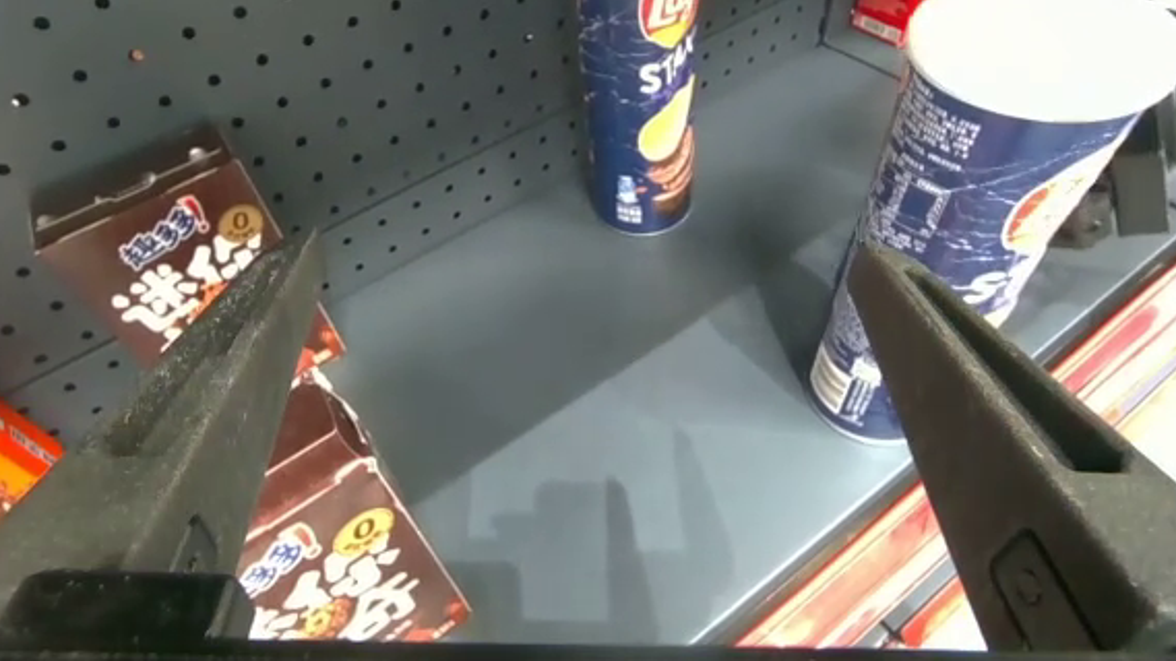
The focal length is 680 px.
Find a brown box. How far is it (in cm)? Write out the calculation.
Pixel: (149, 230)
Edges: (81, 292), (229, 151)
Span in pixels = √((229 − 81)² + (292 − 151)²) = 204 px
Physical span ≈ 9.1 cm
Distance = focal length × physical span ÷ span in pixels = 680 × 9.1 ÷ 204 = 30.3 cm
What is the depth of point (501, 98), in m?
0.425
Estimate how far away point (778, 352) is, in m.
0.382
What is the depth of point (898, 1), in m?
0.505
